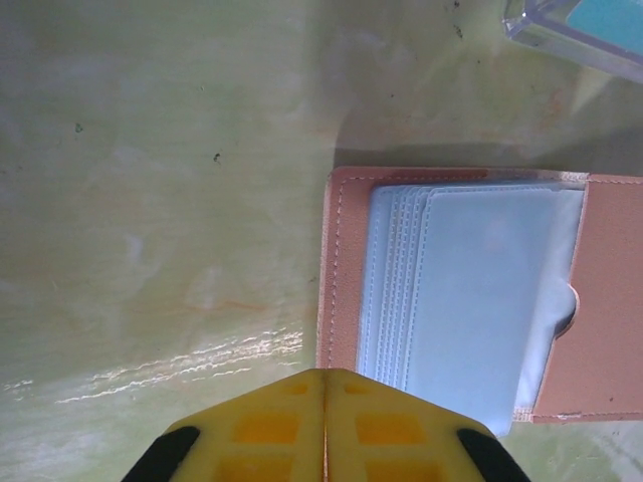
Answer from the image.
Tell which is farther away: the spot at pixel (580, 131) or the spot at pixel (279, 234).
For the spot at pixel (580, 131) versus the spot at pixel (279, 234), the deeper object is the spot at pixel (580, 131).

Which is at a greater distance from the camera, the spot at pixel (399, 87) or the spot at pixel (27, 71)?
From the camera's viewpoint, the farther of the spot at pixel (399, 87) and the spot at pixel (27, 71) is the spot at pixel (399, 87).

For the spot at pixel (329, 142) and the spot at pixel (89, 201), whose distance to the camera is larger?
Seen from the camera, of the spot at pixel (329, 142) and the spot at pixel (89, 201) the further one is the spot at pixel (329, 142).

Quick one: depth of the spot at pixel (45, 35)?
The distance from the camera to the spot at pixel (45, 35) is 7.4cm.

What's the straight distance from the spot at pixel (279, 234) over to the spot at pixel (45, 35)?
The distance of the spot at pixel (279, 234) from the spot at pixel (45, 35) is about 6.4cm.

Give me the direct distance from the spot at pixel (329, 142) to the spot at pixel (399, 87).
Measured in 3D, the distance from the spot at pixel (329, 142) to the spot at pixel (399, 87) is 2.6cm.

